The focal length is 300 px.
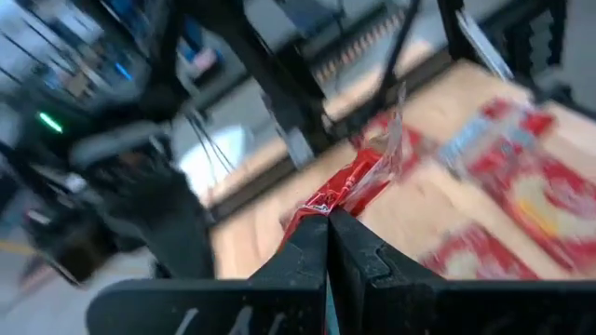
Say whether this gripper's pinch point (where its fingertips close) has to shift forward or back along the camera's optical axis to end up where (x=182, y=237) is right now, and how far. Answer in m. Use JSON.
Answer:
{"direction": "forward", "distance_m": 0.089}

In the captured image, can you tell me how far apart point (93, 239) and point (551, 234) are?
1.646 feet

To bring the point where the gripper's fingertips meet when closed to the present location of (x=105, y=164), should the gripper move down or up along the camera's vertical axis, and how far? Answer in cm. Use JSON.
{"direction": "up", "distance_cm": 2.3}

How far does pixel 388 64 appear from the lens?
0.626 m

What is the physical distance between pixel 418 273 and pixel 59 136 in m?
0.278

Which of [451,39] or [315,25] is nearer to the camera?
[451,39]

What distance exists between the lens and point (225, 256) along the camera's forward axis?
679mm

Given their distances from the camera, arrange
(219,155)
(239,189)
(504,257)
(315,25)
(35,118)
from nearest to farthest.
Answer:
(35,118), (504,257), (239,189), (315,25), (219,155)

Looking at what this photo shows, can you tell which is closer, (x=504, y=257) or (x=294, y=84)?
(x=504, y=257)

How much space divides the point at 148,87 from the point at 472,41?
60.0 cm

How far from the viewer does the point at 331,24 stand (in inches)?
36.43

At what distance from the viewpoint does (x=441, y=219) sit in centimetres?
47.7

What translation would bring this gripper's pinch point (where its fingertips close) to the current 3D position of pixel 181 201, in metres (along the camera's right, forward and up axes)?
(-0.094, 0.102, -0.003)

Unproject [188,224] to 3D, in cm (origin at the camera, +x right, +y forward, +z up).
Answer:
(-7.6, 20.4, -3.7)

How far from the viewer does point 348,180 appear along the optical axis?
113mm

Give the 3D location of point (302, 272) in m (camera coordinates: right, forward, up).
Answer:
(0.000, 0.061, -0.021)

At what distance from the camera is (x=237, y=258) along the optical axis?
65.6 centimetres

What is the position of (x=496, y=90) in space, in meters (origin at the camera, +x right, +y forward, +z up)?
(0.372, 0.567, 0.151)

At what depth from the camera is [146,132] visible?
0.672 ft

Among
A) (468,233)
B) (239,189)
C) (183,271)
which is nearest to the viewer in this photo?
(183,271)

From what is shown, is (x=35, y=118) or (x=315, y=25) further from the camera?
(x=315, y=25)

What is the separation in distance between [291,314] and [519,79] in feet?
2.255

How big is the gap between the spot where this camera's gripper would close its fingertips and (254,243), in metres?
0.577

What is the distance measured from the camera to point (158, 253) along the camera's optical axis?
0.191 m

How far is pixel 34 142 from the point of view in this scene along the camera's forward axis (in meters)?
0.226

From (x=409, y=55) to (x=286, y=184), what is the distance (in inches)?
17.47

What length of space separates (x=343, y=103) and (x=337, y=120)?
0.230 feet
